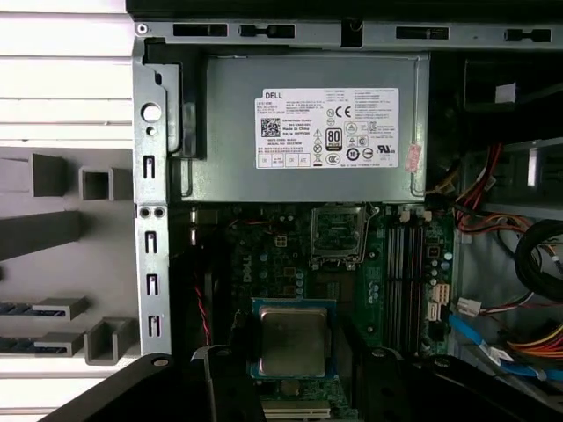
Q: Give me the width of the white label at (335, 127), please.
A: 42 millimetres
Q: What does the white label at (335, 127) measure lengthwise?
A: 77 millimetres
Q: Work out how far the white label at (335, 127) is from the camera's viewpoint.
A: 189 millimetres
